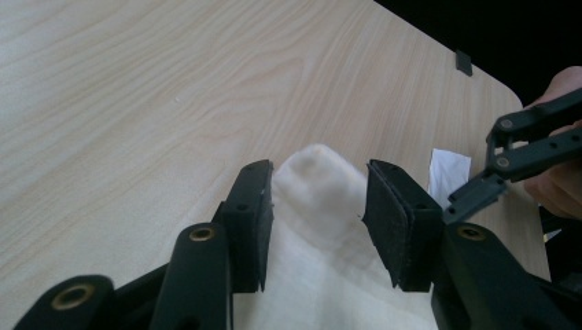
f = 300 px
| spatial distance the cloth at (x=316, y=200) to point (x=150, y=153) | 94 mm. |
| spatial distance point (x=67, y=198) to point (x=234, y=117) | 96 mm. |
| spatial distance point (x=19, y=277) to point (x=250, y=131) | 125 mm. |
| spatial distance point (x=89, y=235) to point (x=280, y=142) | 112 mm. |
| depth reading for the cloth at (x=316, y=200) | 173 mm. |
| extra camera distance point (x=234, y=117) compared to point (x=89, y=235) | 62 mm. |
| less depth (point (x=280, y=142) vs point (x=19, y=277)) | Point (x=19, y=277). |
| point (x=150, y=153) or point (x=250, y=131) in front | Point (x=150, y=153). |
